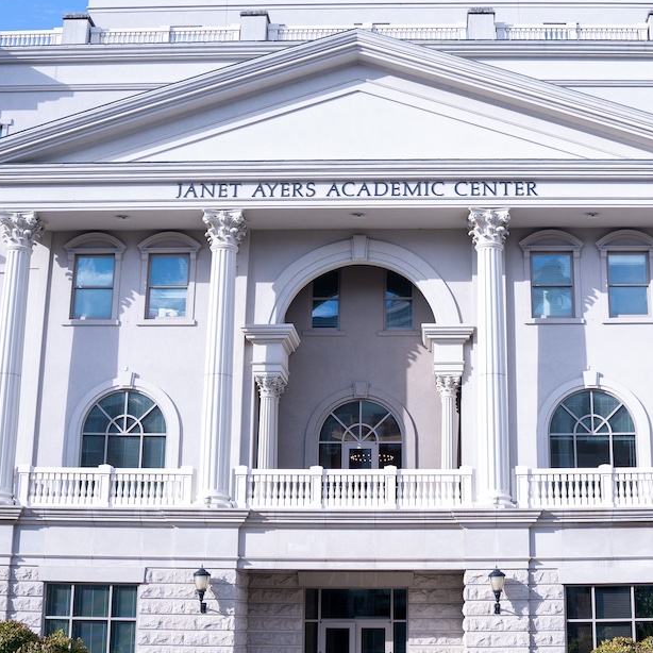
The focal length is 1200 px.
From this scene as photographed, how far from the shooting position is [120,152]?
109 ft

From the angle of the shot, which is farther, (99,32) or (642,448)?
(99,32)

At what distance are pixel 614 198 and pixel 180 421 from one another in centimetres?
1323

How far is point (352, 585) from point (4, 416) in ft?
33.3

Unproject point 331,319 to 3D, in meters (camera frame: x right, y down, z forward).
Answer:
(0.14, -0.20, 35.38)

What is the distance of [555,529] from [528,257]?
26.1 ft

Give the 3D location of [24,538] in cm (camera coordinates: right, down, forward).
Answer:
(-759, 535, 3041)

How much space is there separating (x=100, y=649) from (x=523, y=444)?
39.4 ft

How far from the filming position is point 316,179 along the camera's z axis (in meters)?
32.4

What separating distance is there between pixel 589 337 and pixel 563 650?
8607 mm

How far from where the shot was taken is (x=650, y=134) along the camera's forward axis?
104ft

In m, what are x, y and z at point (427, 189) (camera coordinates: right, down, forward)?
(2.71, -3.69, 32.21)

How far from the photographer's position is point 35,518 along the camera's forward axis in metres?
30.4

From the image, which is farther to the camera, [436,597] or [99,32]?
[99,32]

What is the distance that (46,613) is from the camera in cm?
3020

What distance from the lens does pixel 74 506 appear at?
99.5ft

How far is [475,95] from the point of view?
32.7 metres

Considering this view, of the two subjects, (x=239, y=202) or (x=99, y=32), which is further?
(x=99, y=32)

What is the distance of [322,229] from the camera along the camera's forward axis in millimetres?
33953

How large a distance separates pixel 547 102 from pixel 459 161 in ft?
9.39

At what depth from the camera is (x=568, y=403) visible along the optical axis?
3243 cm
